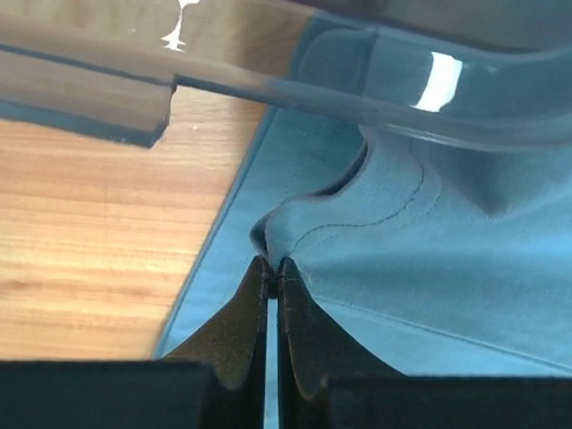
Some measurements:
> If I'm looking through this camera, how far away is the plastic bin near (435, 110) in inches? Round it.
7 inches or so.
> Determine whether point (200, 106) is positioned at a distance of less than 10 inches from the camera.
yes
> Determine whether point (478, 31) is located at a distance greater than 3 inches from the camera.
yes
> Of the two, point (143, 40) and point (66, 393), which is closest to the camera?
Pretty sure it's point (66, 393).
